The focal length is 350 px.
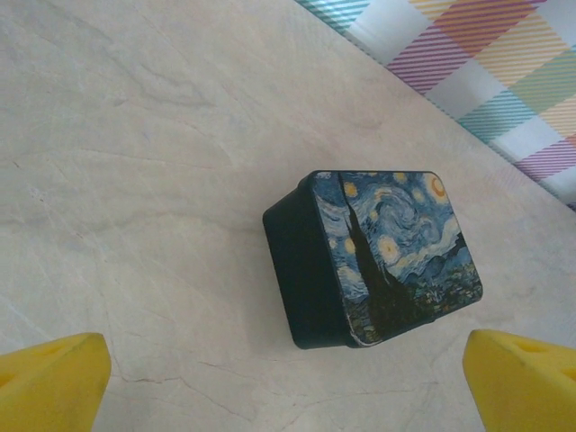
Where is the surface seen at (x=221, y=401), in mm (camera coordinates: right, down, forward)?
(-42, 127, 242)

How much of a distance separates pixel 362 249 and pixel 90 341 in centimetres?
20.3

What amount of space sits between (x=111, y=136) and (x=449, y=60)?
0.495m

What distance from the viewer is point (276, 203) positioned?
0.298 meters

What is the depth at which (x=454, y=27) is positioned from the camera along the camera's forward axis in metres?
0.487

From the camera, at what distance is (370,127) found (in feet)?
1.488

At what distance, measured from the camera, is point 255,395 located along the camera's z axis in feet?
0.837

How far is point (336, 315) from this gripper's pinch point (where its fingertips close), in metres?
0.153

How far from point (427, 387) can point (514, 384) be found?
315 mm

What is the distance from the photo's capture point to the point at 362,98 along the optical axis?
18.41 inches

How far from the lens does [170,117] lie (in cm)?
30.1

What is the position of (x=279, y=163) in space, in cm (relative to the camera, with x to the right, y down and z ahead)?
(-0.3, -5.3, 34.8)

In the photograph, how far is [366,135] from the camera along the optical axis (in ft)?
1.454

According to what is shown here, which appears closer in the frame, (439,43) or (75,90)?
(75,90)

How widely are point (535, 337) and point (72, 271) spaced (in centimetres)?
56.6

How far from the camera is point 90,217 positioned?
23.9 cm

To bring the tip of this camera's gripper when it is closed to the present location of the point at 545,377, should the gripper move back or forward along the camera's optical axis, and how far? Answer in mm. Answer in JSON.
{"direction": "back", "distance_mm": 27}

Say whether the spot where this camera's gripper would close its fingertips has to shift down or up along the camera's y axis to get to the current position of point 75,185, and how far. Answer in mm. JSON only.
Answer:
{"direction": "up", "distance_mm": 57}

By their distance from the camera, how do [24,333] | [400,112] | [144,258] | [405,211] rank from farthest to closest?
[400,112]
[405,211]
[144,258]
[24,333]

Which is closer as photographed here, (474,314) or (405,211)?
(405,211)

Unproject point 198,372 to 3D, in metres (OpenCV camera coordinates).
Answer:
(-0.058, 0.106, 0.240)

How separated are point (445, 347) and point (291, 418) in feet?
0.683

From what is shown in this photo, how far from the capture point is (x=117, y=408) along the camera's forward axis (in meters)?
0.209

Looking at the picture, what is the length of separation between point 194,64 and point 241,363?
0.888 feet

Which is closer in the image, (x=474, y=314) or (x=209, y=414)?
(x=209, y=414)

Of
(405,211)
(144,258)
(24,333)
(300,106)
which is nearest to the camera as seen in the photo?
(24,333)

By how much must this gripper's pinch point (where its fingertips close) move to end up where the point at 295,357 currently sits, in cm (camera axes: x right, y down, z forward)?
(1.0, 7.8, 19.0)
